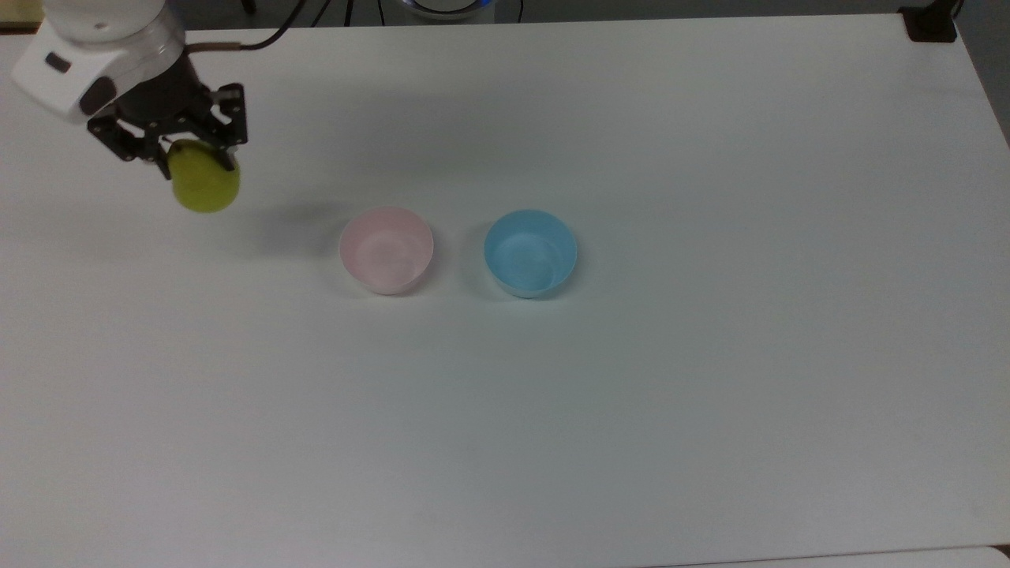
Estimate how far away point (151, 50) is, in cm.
54.2
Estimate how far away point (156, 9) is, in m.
0.530
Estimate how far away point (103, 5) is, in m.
0.494
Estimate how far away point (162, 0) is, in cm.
53.4
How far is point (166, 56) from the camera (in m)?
0.557
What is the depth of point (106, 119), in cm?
64.0
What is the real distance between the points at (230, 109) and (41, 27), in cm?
15.9
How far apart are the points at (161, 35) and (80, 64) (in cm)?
6.1
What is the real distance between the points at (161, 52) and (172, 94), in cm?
5.0
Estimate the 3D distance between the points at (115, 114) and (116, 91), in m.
0.106
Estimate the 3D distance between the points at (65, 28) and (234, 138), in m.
0.196
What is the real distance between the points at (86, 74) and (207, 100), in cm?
12.9
